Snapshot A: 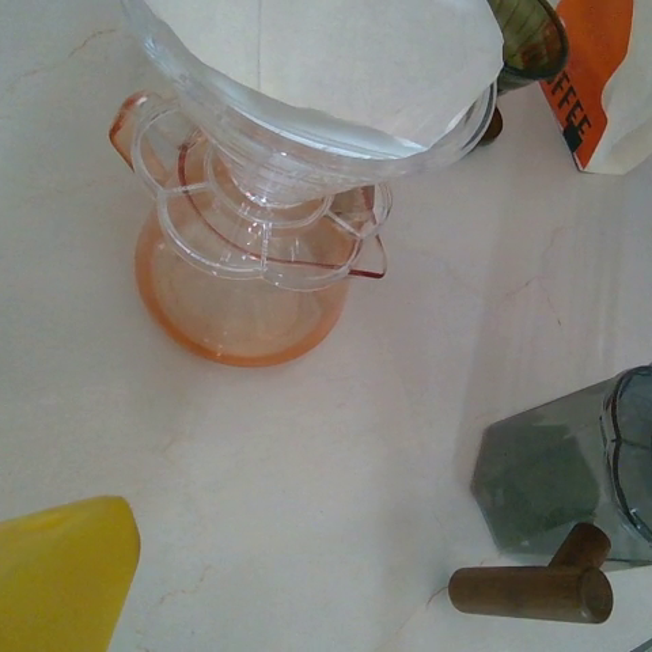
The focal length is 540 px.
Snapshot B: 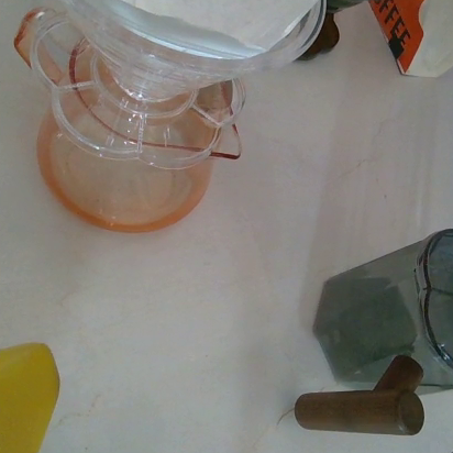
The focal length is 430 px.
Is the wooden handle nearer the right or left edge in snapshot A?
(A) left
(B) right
B
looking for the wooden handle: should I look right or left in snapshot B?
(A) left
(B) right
B
